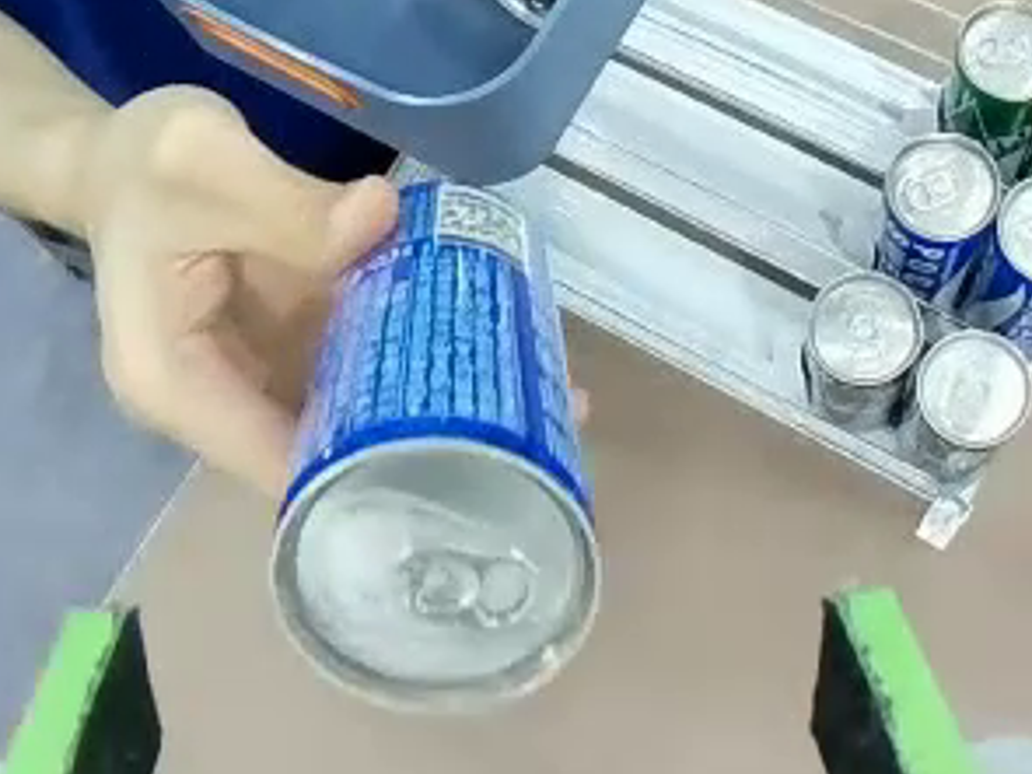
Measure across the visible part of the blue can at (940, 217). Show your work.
Real size ≈ 5.2 cm
Opposite edges: (882, 188), (986, 240)
Size in pixels = √((986 − 882)² + (240 − 188)²) = 116 px
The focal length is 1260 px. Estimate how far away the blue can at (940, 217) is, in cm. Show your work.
Depth = focal length × real size ÷ size in pixels = 1260 × 5.2 ÷ 116 = 56.5 cm
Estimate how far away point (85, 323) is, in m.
1.784
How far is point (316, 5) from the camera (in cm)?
50.9
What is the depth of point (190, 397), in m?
0.303
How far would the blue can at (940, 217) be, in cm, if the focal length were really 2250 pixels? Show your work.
Depth = focal length × real size ÷ size in pixels = 2250 × 5.2 ÷ 116 = 100.9 cm
